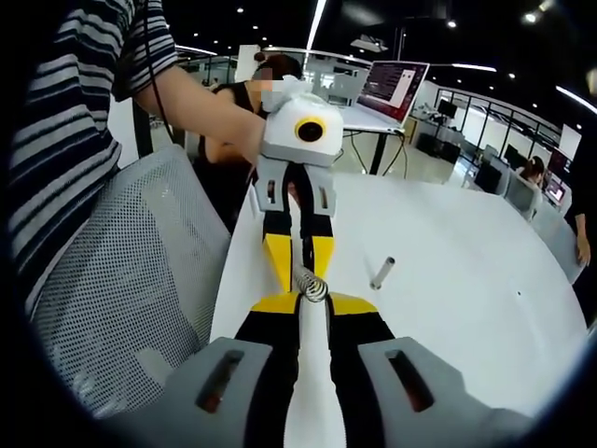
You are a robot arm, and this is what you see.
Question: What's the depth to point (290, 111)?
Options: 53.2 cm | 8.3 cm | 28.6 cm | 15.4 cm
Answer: 15.4 cm

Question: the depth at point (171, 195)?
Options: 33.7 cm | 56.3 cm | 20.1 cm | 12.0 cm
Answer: 20.1 cm

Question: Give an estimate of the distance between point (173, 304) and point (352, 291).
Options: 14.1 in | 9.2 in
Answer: 9.2 in

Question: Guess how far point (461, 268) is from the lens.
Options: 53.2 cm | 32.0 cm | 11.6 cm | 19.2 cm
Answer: 32.0 cm

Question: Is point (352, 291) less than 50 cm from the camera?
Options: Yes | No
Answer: Yes

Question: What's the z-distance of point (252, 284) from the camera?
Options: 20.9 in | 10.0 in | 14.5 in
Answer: 10.0 in

